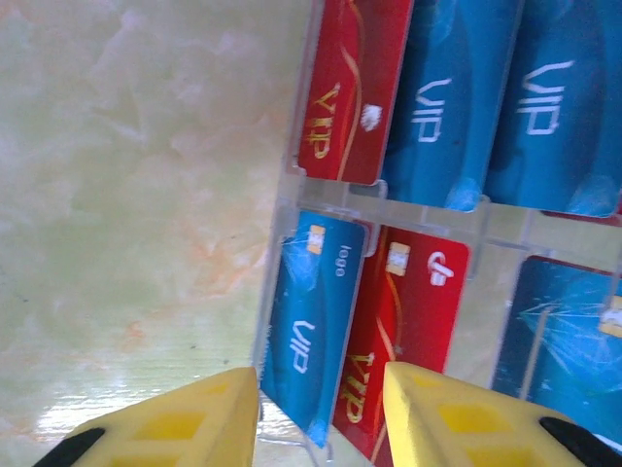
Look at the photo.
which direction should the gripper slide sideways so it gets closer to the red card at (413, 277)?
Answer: Right
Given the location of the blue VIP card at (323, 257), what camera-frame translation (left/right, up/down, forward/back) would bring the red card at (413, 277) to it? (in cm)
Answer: 2.9cm to the left, 0.6cm up and 2.0cm forward
